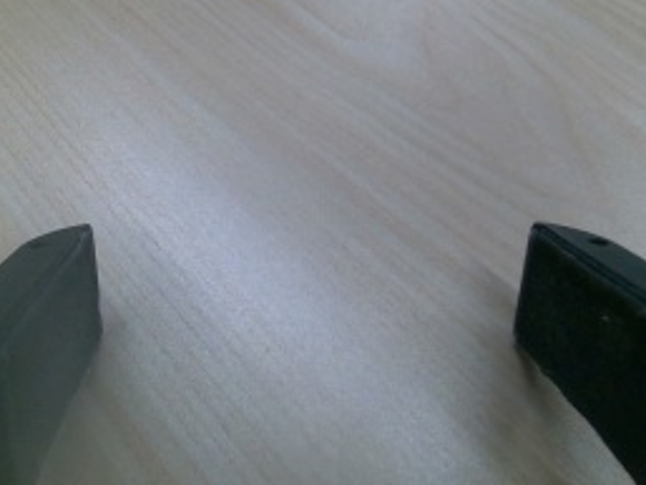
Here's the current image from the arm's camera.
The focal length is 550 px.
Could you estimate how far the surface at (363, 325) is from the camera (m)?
0.105 m.
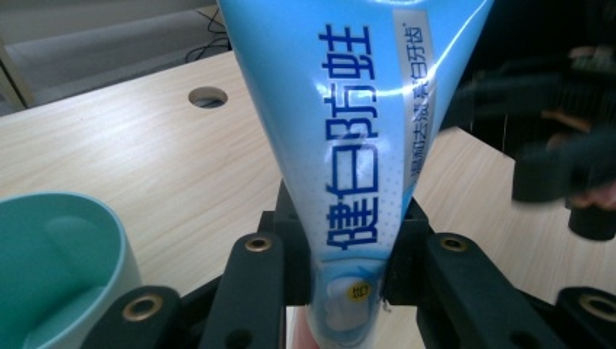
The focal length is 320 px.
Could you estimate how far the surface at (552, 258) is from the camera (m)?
0.324 m.
